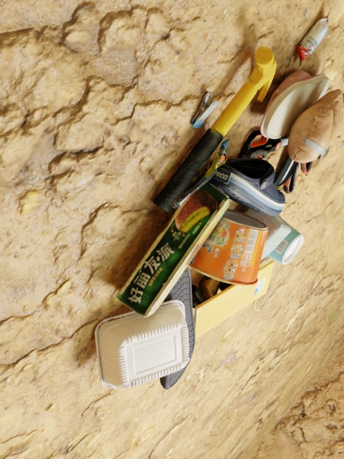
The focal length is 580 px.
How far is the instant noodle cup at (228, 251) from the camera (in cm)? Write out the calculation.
Endpoints: (247, 215), (219, 281)
Actual size ≈ 13.8 cm
Apparent size = √((247 - 219)² + (281 - 215)²) = 72 px
Distance from the camera = focal length × actual size / apparent size = 580 × 13.8 / 72 = 111.2 cm
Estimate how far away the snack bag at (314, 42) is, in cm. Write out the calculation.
Endpoints: (328, 19), (298, 57)
Actual size ≈ 8.9 cm
Apparent size = √((328 - 298)² + (57 - 19)²) = 48 px
Distance from the camera = focal length × actual size / apparent size = 580 × 8.9 / 48 = 107.5 cm
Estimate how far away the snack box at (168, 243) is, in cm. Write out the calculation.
Endpoints: (216, 189), (131, 309)
Actual size ≈ 25.0 cm
Apparent size = √((216 - 131)² + (309 - 189)²) = 147 px
Distance from the camera = focal length × actual size / apparent size = 580 × 25.0 / 147 = 98.6 cm
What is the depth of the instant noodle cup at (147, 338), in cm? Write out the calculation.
Endpoints: (98, 358), (188, 333)
Actual size ≈ 16.7 cm
Apparent size = √((188 - 98)² + (358 - 333)²) = 93 px
Distance from the camera = focal length × actual size / apparent size = 580 × 16.7 / 93 = 104.2 cm
